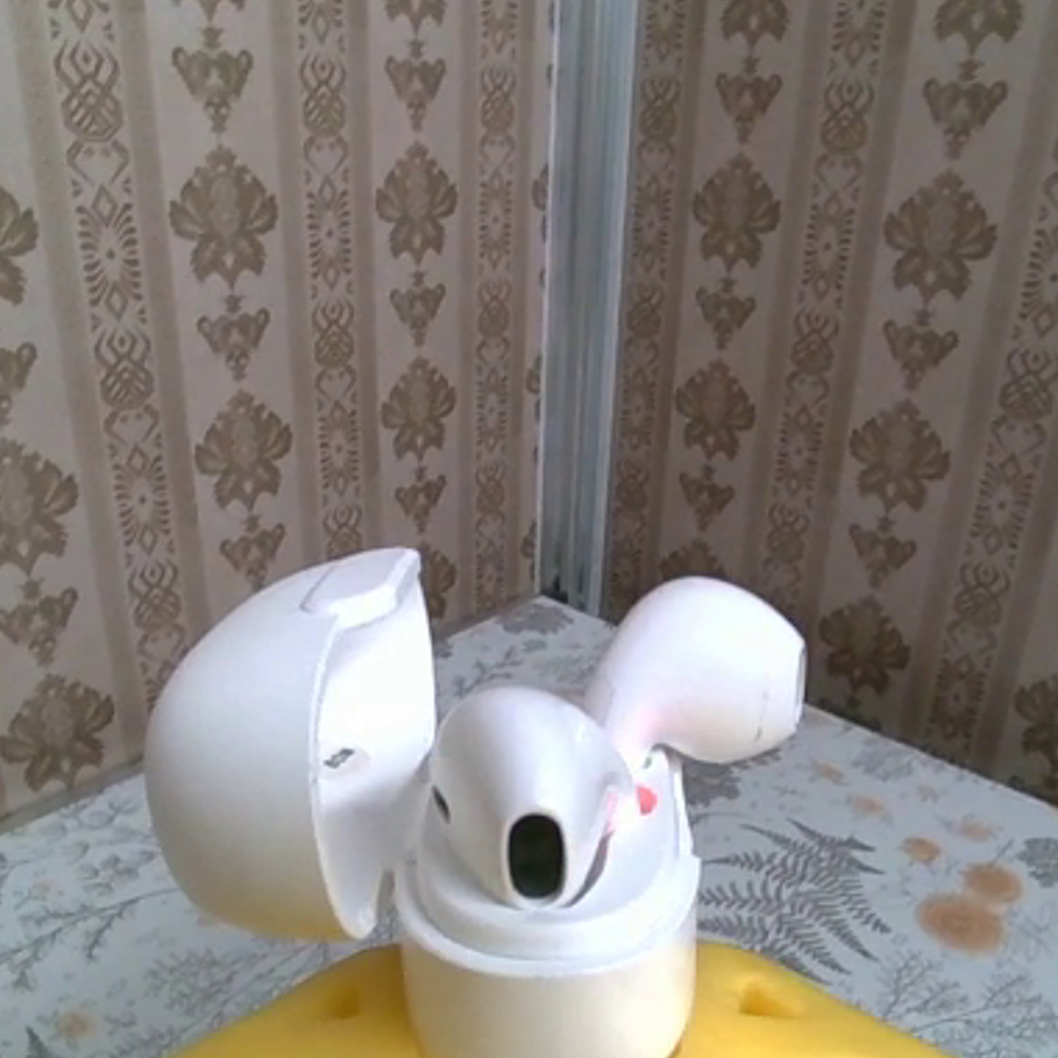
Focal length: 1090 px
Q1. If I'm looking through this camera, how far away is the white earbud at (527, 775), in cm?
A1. Around 6.8 centimetres.

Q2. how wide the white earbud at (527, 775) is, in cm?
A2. Around 1.2 centimetres.

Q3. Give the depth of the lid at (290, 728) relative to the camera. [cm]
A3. Around 6.5 centimetres.

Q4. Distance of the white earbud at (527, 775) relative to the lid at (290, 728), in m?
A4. Around 0.015 metres.

